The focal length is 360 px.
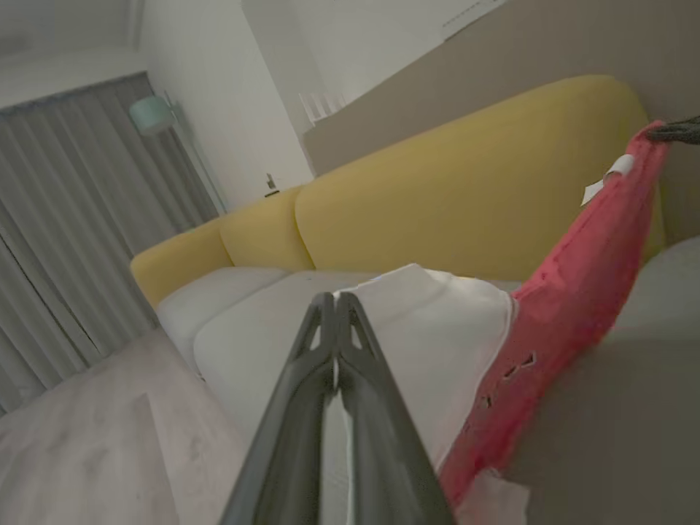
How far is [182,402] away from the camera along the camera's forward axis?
1.55 meters

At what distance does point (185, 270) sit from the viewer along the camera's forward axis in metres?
2.42

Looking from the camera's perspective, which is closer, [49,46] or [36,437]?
[36,437]

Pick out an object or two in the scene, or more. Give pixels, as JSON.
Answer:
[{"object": "garment", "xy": [437, 343]}]

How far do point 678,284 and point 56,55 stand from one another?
12.831ft

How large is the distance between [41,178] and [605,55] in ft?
11.57

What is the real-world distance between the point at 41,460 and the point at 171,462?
95.6 centimetres

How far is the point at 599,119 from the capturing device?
616 mm

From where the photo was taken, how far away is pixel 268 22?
1656mm

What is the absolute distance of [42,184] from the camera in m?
2.66

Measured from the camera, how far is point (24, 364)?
2.57 meters

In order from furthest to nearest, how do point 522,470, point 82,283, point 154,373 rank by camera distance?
point 82,283 > point 154,373 > point 522,470

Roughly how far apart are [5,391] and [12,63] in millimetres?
2524

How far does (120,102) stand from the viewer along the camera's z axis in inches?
117.09

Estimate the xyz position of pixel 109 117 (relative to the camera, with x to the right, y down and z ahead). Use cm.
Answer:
(-204.1, -124.1, 292.7)

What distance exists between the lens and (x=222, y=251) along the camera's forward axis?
252.5 centimetres

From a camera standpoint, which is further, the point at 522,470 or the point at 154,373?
the point at 154,373

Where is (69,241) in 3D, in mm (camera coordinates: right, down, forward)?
(-2286, -173, 2757)
